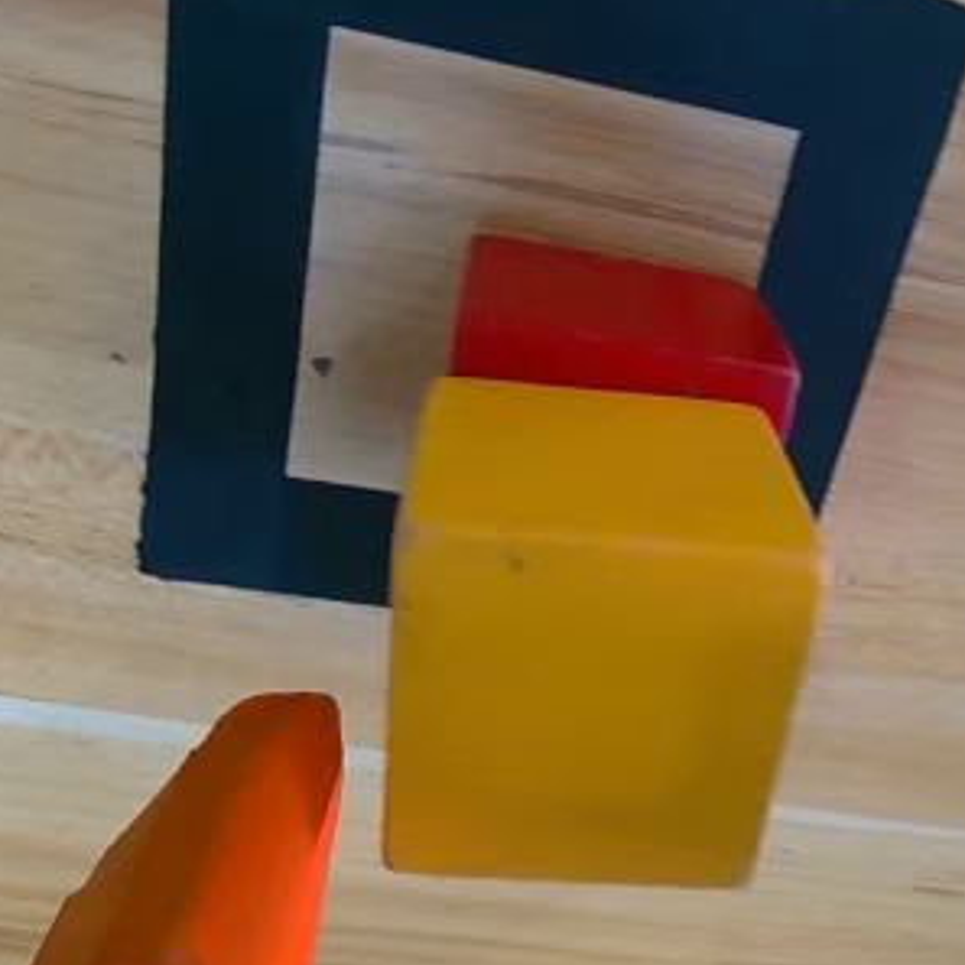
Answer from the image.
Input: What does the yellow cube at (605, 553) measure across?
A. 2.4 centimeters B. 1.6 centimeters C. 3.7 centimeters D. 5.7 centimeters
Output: C. 3.7 centimeters
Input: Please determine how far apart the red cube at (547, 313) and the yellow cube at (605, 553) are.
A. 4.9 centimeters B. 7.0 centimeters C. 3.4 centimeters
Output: A. 4.9 centimeters
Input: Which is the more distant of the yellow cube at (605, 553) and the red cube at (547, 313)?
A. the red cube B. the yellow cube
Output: A. the red cube
